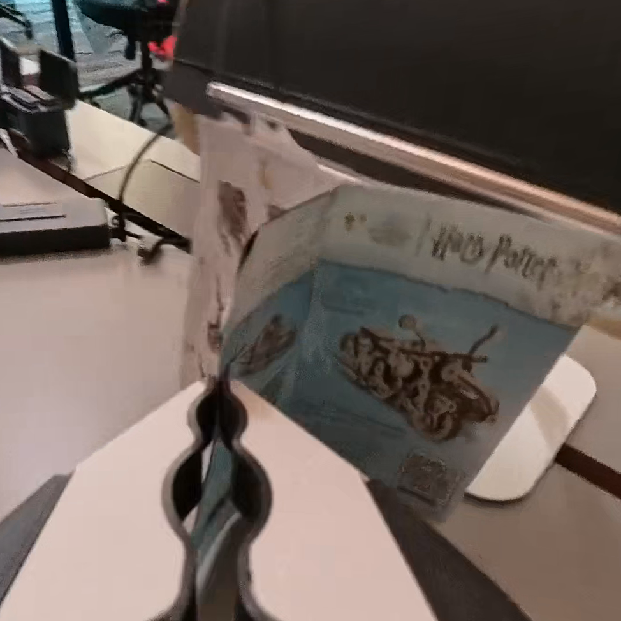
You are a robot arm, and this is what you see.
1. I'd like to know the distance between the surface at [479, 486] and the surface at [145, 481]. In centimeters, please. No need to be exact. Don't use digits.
twenty-five centimetres
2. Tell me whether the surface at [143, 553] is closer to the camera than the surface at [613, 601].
yes
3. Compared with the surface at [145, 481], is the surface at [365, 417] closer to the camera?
no
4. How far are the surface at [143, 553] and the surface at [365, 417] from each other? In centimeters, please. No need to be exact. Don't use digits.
sixteen centimetres
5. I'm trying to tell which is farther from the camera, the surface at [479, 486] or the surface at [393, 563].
the surface at [479, 486]
